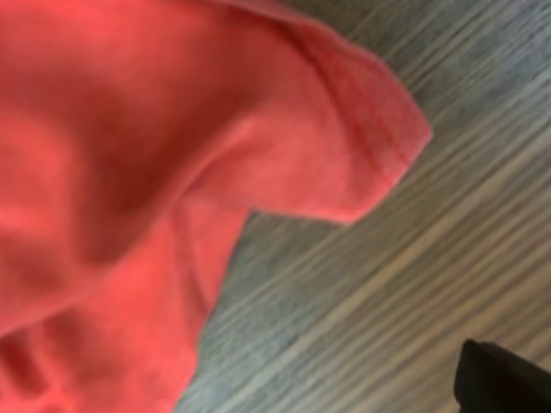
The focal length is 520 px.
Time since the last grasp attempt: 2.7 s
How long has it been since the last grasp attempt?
2.7 s
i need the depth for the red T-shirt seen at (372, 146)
14 cm
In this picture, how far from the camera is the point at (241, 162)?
14 cm
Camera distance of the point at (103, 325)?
15 cm
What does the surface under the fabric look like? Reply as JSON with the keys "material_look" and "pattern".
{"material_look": "wood", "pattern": "streaky grain"}
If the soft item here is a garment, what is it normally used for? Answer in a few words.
Wearing on the body
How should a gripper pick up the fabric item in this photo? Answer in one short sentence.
Pinch a raised fold or edge of the fabric and lift it slowly.
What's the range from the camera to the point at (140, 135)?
13 cm
